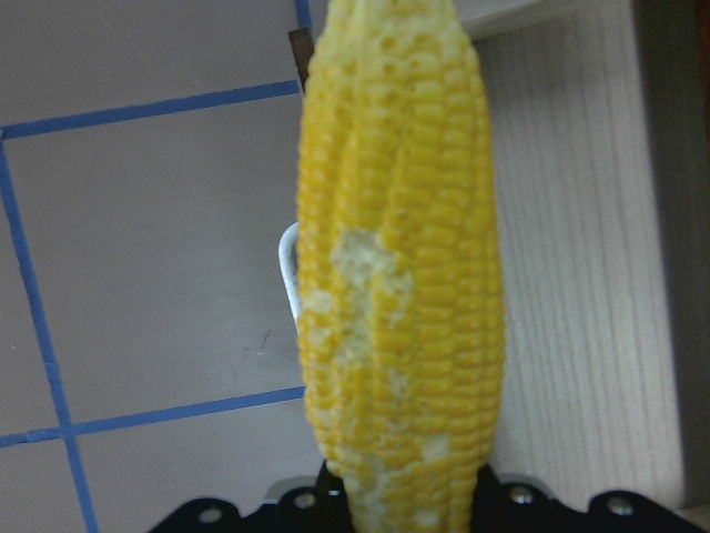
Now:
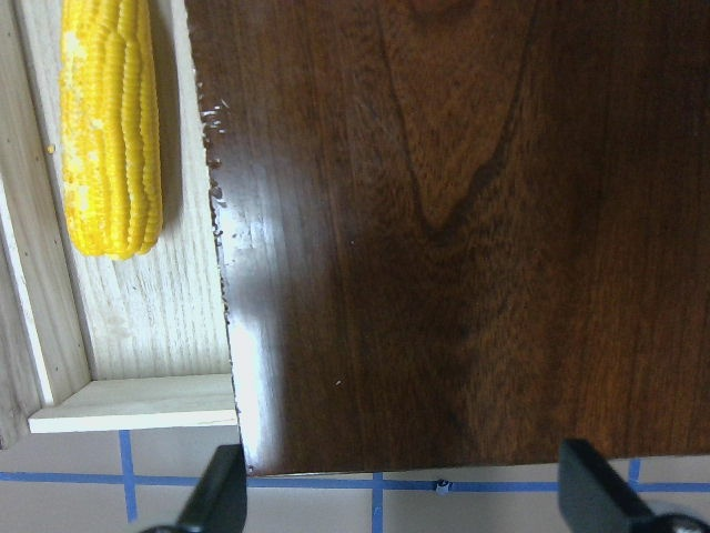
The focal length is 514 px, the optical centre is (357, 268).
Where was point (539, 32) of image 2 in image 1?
out of view
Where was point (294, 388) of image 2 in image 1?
out of view
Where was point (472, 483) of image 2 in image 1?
out of view
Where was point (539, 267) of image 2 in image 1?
out of view
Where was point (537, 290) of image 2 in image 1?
out of view
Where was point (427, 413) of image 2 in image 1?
out of view
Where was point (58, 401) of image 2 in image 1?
out of view
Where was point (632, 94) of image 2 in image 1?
out of view
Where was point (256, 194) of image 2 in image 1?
out of view
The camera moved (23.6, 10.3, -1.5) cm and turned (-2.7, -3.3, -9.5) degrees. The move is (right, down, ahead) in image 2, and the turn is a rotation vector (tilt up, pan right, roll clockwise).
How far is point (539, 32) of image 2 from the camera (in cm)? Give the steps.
In image 1: out of view, so can't triangulate
Estimated depth: about 21.0 cm
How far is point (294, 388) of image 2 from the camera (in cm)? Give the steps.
In image 1: out of view, so can't triangulate
Estimated depth: about 24.4 cm
